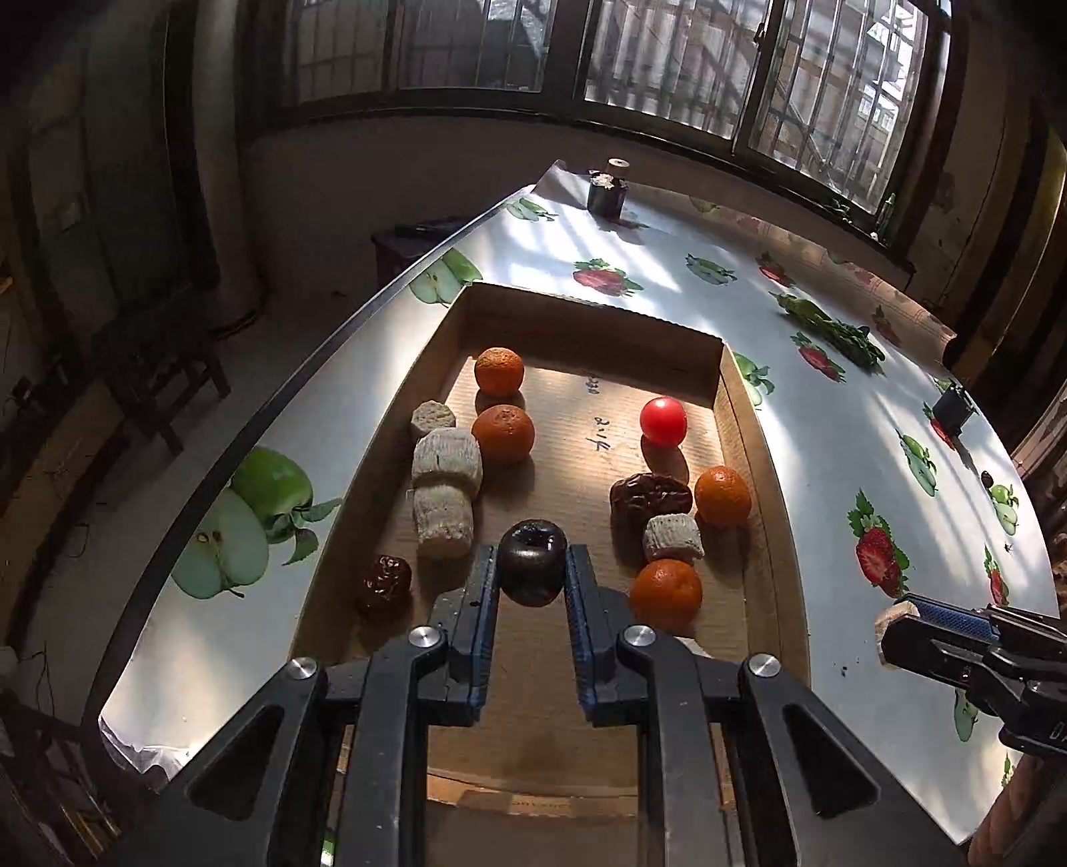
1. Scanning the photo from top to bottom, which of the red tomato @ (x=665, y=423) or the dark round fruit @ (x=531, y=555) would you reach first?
the red tomato
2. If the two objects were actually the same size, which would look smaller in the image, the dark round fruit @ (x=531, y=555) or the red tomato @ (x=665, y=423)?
the red tomato
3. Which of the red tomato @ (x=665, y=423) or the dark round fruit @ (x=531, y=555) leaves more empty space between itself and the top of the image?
the dark round fruit
